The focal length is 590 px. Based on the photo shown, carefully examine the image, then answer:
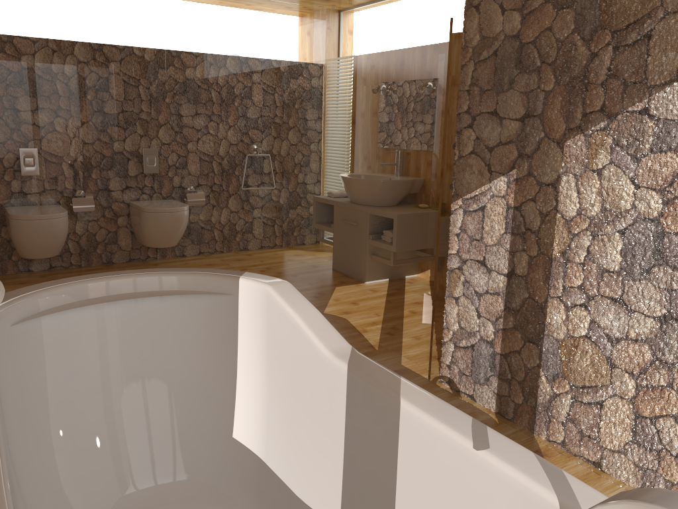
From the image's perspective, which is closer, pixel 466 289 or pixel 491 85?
pixel 491 85

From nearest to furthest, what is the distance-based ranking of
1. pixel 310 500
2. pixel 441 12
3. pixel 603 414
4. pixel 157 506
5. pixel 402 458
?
pixel 402 458
pixel 310 500
pixel 157 506
pixel 603 414
pixel 441 12

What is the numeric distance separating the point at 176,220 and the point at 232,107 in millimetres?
1209

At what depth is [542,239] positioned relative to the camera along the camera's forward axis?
2.12 m

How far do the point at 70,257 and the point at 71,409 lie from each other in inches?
129

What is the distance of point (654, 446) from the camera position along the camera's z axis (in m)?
1.84

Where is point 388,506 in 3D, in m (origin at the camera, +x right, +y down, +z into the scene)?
(0.11, 0.54, 1.26)

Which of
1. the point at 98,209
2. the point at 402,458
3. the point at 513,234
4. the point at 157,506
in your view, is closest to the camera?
the point at 402,458

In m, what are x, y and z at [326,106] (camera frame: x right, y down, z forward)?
(-0.12, -1.41, 5.58)

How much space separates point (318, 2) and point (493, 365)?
3.90 meters

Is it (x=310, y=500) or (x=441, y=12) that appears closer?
(x=310, y=500)

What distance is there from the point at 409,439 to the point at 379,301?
276cm

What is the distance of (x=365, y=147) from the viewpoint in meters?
5.10

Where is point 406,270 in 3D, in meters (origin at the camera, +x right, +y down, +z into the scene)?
(0.53, 0.13, 4.60)

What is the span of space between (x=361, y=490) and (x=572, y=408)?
1077 mm

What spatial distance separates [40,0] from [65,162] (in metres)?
1.14

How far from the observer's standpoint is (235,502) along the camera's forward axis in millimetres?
1716

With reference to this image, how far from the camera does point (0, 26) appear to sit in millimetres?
4061

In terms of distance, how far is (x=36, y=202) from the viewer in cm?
439

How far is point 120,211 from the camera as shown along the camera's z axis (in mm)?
4736

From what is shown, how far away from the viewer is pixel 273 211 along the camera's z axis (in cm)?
549

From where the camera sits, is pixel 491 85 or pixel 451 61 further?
pixel 451 61

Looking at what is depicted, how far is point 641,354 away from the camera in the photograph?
1.85 meters
